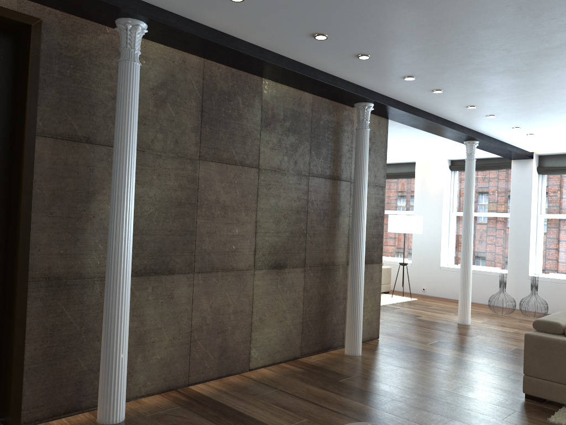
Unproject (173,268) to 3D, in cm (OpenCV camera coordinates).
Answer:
(-93, 47, 418)

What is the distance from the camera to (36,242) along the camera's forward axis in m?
3.39

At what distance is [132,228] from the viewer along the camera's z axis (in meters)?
3.59

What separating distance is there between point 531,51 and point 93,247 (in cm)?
385

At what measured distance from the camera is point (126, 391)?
12.8ft

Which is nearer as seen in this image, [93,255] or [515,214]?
[93,255]

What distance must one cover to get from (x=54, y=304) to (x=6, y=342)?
0.39 meters

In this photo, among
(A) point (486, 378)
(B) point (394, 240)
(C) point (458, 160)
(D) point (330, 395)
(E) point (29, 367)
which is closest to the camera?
(E) point (29, 367)

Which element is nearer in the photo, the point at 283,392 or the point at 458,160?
the point at 283,392

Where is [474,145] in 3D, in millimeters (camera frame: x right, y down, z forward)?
(3032, -1054, 7760)

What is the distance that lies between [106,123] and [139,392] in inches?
84.8

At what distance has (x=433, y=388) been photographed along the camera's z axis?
4.57 m

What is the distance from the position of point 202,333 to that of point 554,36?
12.4ft

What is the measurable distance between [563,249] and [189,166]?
26.0 ft

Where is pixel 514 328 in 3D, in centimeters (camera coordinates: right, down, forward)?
(356, 179, 755)

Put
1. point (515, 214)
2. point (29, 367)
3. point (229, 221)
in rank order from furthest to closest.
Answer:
1. point (515, 214)
2. point (229, 221)
3. point (29, 367)

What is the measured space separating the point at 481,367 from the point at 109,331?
396cm

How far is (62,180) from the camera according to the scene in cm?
351

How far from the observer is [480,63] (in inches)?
174

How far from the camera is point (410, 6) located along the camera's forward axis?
334 cm

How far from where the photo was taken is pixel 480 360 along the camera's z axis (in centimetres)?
564

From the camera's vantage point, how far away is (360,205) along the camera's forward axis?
5625mm

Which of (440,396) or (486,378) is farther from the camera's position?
(486,378)
